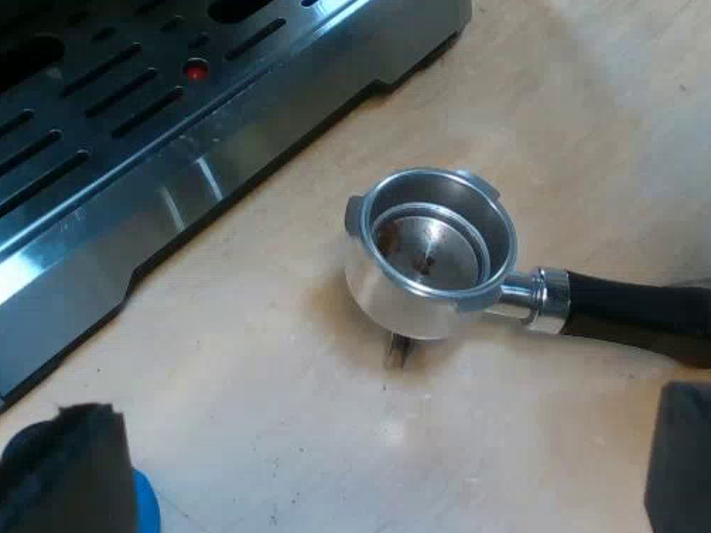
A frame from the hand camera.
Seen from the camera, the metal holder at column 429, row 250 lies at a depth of 33cm.
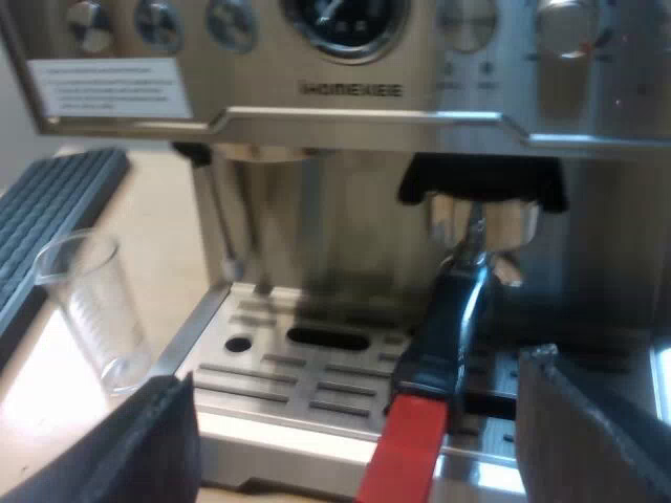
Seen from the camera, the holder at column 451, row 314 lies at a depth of 26cm.
